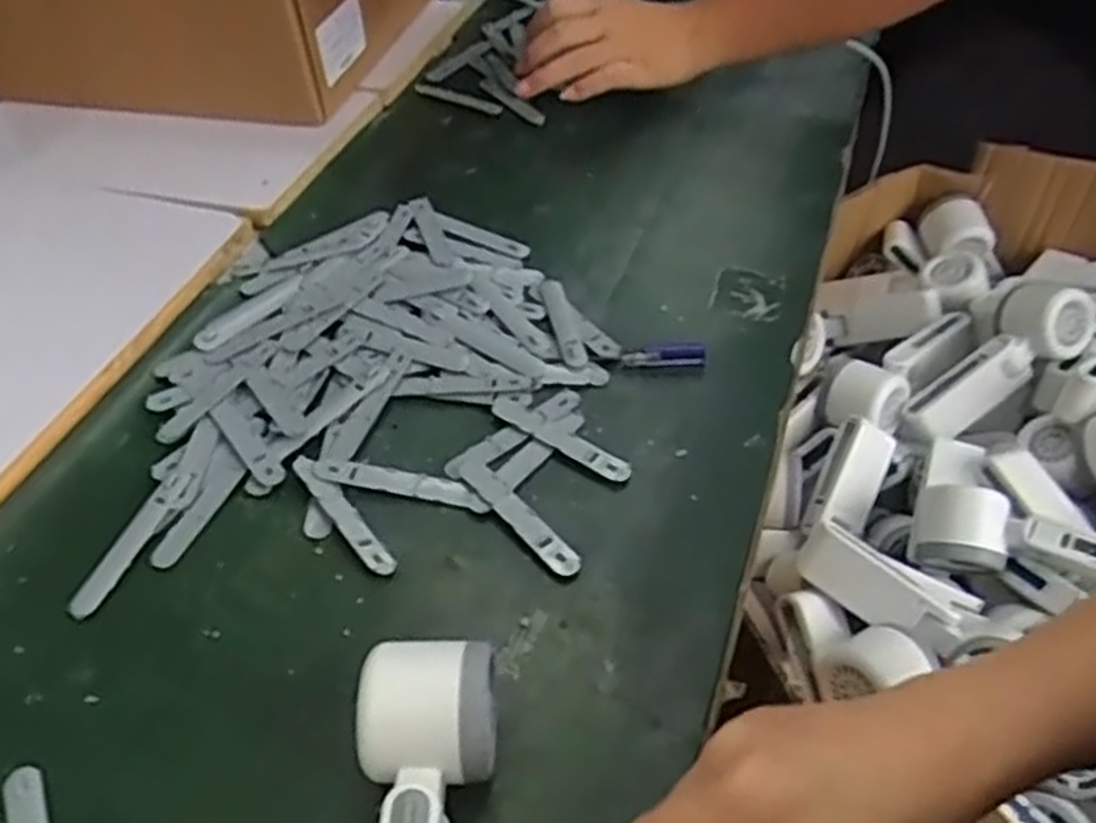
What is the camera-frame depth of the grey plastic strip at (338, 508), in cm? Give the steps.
Opposite edges: (298, 456), (388, 575)
Real span across the view ≈ 8.2 cm
Span in pixels = √((388 − 298)² + (575 − 456)²) = 149 px
Focal length ≈ 920 px
Distance from the camera = focal length × real span / span in pixels = 920 × 8.2 / 149 = 50.6 cm
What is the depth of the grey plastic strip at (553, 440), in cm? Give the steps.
Opposite edges: (495, 399), (630, 476)
Real span across the view ≈ 9.4 cm
Span in pixels = √((630 − 495)² + (476 − 399)²) = 155 px
Distance from the camera = focal length × real span / span in pixels = 920 × 9.4 / 155 = 55.8 cm
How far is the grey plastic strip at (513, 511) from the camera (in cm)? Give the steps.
Opposite edges: (463, 463), (576, 574)
Real span across the view ≈ 8.7 cm
Span in pixels = √((576 − 463)² + (574 − 463)²) = 158 px
Distance from the camera = focal length × real span / span in pixels = 920 × 8.7 / 158 = 50.7 cm
